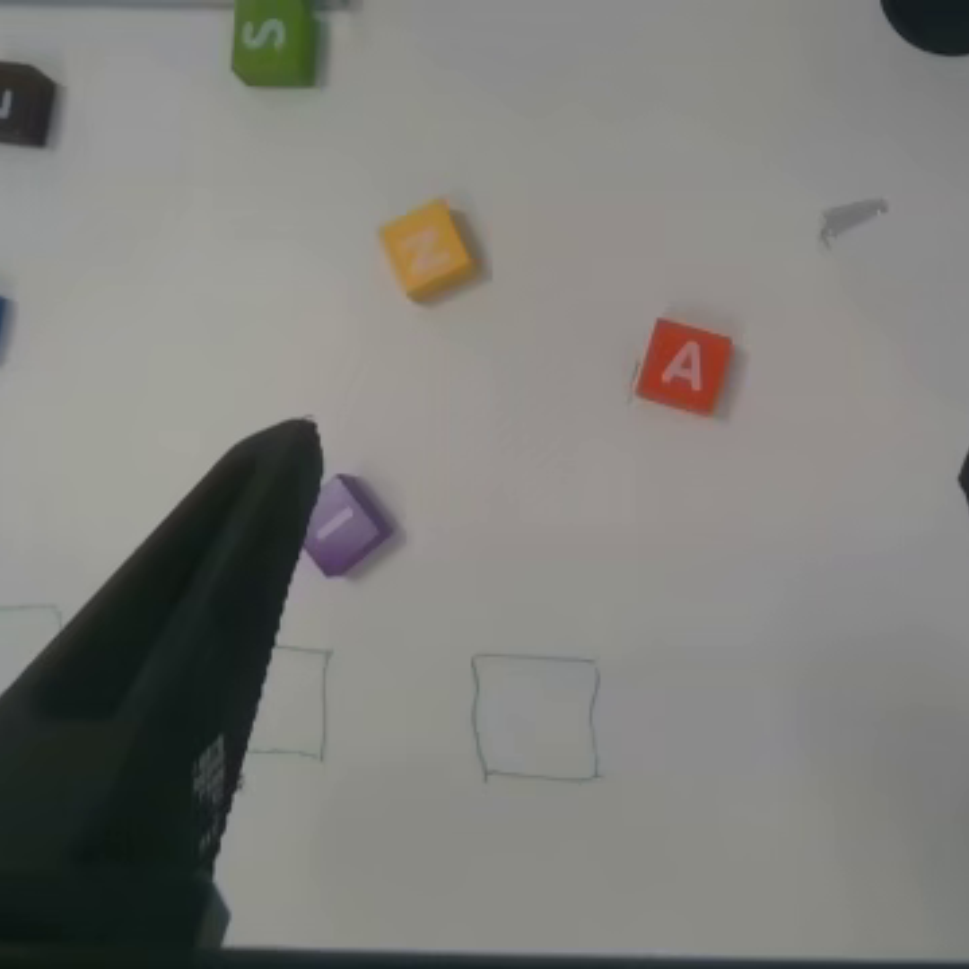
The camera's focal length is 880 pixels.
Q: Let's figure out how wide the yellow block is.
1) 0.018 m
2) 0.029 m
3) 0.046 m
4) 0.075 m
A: 2
